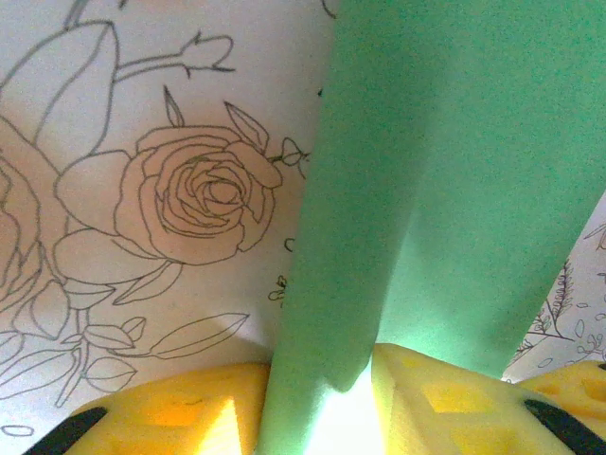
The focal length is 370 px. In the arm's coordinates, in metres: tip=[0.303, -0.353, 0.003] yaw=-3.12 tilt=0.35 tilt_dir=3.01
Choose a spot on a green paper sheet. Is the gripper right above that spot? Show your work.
Green paper sheet: at (457, 179)
Going straight down, the gripper lands at: (313, 363)
Error right in the picture ≈ 0.033 m
Error up in the picture ≈ 0.045 m
Picture right, in the arm's axes = (cos(yaw), sin(yaw)) = (cos(-3.12), sin(-3.12)) = (-1.000, -0.022)
Picture up, in the arm's axes = (-sin(yaw), cos(yaw)) = (0.022, -1.000)
Move = error right * picture right + error up * picture up = 0.033 * (-1.000, -0.022) + 0.045 * (0.022, -1.000) = (-0.032, -0.046) m
Target = tip + move = (0.303, -0.353) + (-0.032, -0.046) = (0.271, -0.399) m
Length of the move = sqrt((-0.032)^2 + (-0.046)^2) = 0.056 m
Lined up (within 0.02 m)? 0.056 >= 0.02, so no
